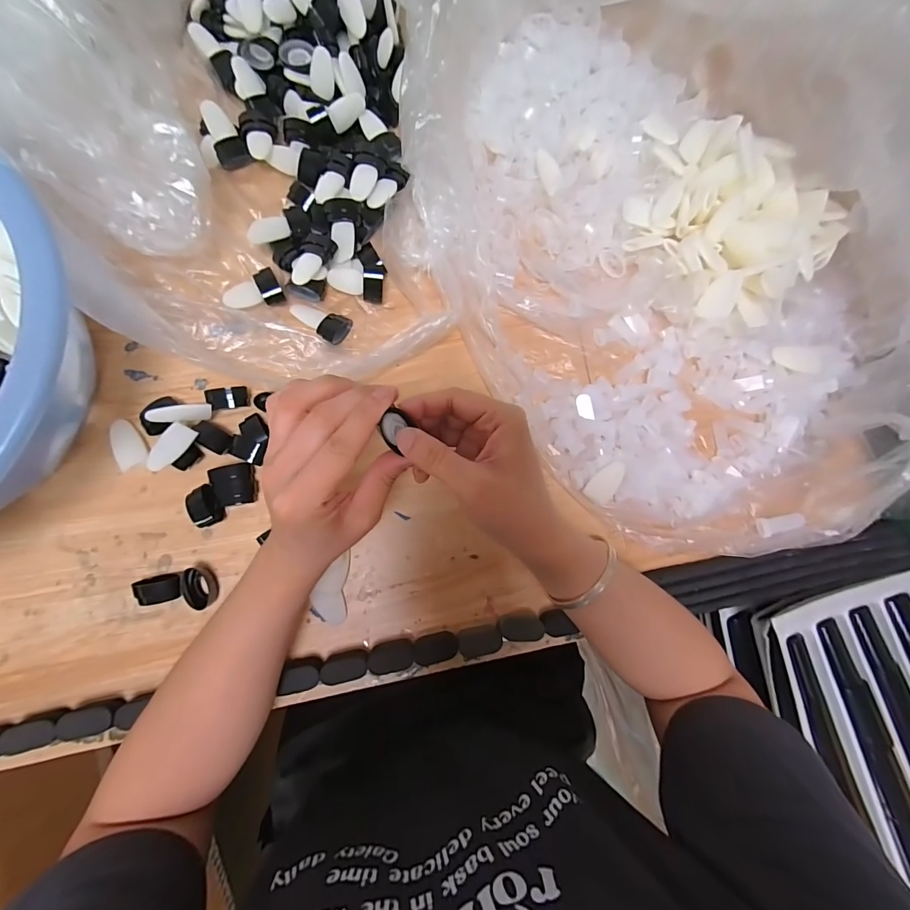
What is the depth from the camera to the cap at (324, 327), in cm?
35.4
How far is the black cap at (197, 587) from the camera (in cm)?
31.3
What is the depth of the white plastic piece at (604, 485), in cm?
35.3
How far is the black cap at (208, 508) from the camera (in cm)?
32.3
